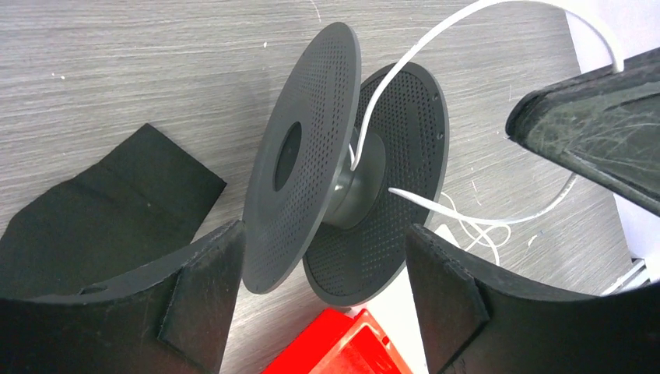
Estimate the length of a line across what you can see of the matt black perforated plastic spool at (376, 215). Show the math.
Physical size ≈ 16.7 cm
Edges: (334, 305), (438, 85)
Size in pixels = sqrt((438 - 334)^2 + (305 - 85)^2) = 243 px
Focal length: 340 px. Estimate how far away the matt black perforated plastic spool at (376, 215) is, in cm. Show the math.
Distance from the camera = focal length * physical size / size in pixels = 340 * 16.7 / 243 = 23.4 cm
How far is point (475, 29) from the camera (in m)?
0.524
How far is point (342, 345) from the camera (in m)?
0.282
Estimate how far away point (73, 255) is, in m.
0.259
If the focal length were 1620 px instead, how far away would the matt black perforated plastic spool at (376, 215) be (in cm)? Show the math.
Distance from the camera = focal length * physical size / size in pixels = 1620 * 16.7 / 243 = 111.3 cm
